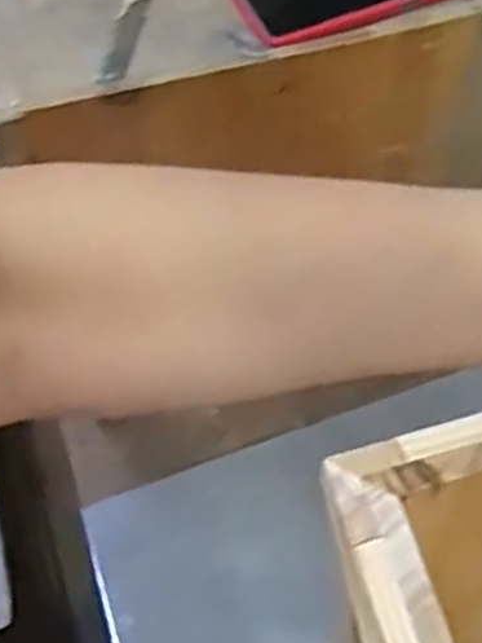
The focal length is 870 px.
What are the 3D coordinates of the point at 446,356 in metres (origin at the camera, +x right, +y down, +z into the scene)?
(0.069, 0.012, 0.294)

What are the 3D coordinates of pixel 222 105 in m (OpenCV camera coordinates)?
(-0.011, -0.130, 0.516)

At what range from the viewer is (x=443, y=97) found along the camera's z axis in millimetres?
576

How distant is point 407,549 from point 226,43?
1.139 ft

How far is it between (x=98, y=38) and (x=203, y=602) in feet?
1.405

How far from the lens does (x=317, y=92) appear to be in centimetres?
53.1

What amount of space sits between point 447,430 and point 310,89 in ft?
1.008

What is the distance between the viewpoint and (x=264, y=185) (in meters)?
0.290

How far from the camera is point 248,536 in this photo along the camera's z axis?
721mm

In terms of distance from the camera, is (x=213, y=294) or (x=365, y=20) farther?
(x=365, y=20)

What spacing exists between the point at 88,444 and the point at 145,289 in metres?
0.546

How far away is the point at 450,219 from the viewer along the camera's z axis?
276 mm

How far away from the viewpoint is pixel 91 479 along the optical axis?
758 millimetres

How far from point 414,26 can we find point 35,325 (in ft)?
1.130

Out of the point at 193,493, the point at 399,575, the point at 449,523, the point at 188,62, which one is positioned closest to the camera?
the point at 399,575

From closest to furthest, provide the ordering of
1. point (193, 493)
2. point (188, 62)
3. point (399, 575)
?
point (399, 575), point (188, 62), point (193, 493)

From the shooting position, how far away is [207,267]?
0.866ft

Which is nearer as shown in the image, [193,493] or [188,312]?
[188,312]

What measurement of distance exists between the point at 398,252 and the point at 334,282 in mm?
23

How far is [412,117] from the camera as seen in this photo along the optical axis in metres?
0.582

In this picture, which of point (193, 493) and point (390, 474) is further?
point (193, 493)

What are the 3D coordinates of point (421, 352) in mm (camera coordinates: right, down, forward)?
(61, 10, 292)

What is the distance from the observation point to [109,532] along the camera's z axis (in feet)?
2.389
